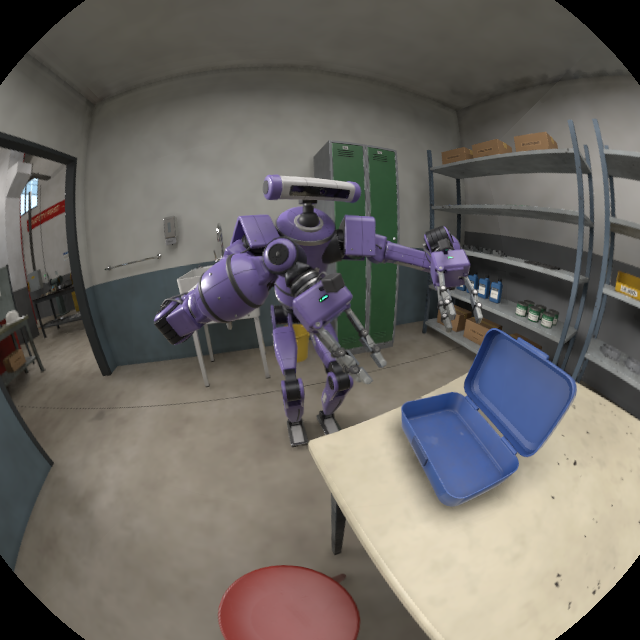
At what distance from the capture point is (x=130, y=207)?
1.50 meters

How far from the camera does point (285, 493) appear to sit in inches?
35.41

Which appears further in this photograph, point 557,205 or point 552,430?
point 557,205

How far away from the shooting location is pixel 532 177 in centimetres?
141.3

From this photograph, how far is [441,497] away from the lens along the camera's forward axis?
229mm

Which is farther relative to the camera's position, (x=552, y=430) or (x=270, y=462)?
(x=270, y=462)

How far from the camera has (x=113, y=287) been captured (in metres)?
1.67

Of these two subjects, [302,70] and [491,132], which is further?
[491,132]

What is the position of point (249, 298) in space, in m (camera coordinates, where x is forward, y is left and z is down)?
(0.420, 0.128, -0.039)

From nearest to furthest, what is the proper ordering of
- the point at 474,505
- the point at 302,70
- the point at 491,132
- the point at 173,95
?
the point at 474,505 < the point at 173,95 < the point at 302,70 < the point at 491,132

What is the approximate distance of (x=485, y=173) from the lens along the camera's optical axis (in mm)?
1548

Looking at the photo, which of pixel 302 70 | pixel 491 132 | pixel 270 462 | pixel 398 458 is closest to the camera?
pixel 398 458

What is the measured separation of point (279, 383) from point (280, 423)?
431 millimetres

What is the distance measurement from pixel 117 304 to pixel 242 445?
72.50 inches

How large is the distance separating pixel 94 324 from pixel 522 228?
173.89 inches

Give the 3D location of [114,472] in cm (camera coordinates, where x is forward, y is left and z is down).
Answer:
(81.0, 118.8, 88.1)

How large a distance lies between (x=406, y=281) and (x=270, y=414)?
200.0cm

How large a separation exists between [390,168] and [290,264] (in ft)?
5.86

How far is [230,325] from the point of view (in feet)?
5.98

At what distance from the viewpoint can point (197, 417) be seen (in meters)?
1.37

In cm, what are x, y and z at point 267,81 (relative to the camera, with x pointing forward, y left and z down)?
(141.6, 49.7, -225.6)

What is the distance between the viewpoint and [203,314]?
0.45 metres

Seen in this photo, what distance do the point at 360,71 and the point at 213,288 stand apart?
277.9 centimetres
